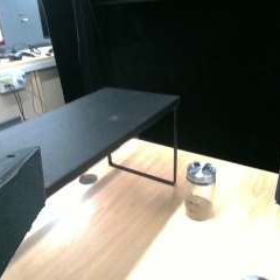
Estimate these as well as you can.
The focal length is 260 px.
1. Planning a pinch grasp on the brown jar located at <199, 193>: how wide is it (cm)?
5.6 centimeters or so.
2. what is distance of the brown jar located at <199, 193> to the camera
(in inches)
Its depth is about 19.7 inches.
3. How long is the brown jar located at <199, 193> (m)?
Estimated 0.125 meters.
